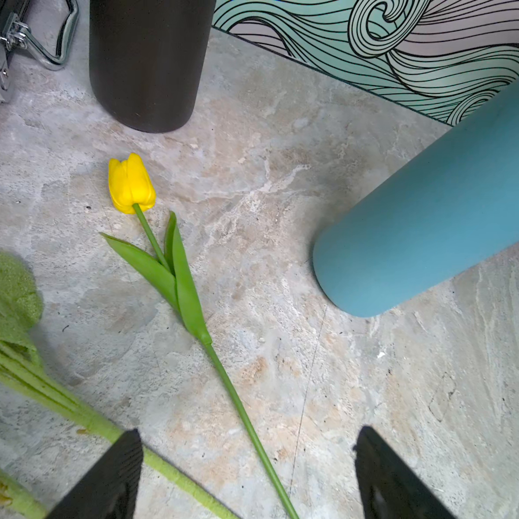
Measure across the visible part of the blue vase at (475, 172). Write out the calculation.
Physical size: about 8.0 cm
Endpoints: (449, 130), (518, 240)
Size in the image = sqrt((518 - 449)^2 + (240 - 130)^2) = 130 px
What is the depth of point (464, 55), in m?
0.534
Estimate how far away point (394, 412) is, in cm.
28.6
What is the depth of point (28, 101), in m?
0.266
